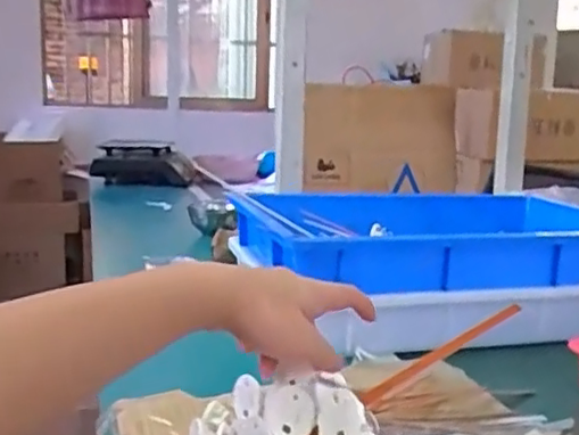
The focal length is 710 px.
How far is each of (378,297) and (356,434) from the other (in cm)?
41.1

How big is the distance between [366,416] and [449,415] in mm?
246

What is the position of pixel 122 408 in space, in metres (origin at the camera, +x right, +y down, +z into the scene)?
(-0.165, 0.188, 0.710)

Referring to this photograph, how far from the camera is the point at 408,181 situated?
61.58 inches

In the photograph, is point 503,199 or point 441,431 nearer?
point 441,431

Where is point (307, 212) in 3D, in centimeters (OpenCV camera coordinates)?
(3.0, -0.8, 117.1)

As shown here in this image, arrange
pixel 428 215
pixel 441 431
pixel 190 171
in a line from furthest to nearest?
pixel 190 171 > pixel 428 215 > pixel 441 431

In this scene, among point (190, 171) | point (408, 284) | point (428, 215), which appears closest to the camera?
point (408, 284)

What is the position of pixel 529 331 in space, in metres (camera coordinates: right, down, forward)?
(0.312, 0.149, 0.907)

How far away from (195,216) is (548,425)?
1072mm

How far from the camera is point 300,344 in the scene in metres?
0.488

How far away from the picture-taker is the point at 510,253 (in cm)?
88.6

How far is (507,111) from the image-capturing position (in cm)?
135.0

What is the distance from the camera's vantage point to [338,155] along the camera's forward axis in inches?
61.61

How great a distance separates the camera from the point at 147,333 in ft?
1.408

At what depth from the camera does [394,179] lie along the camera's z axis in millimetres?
1579

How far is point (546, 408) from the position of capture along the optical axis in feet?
2.484

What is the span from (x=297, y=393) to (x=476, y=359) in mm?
454

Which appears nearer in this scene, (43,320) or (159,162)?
(43,320)

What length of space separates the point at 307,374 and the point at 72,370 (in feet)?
0.604

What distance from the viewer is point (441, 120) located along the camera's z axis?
1450 mm

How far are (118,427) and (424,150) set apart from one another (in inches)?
40.46

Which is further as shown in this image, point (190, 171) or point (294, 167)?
point (190, 171)
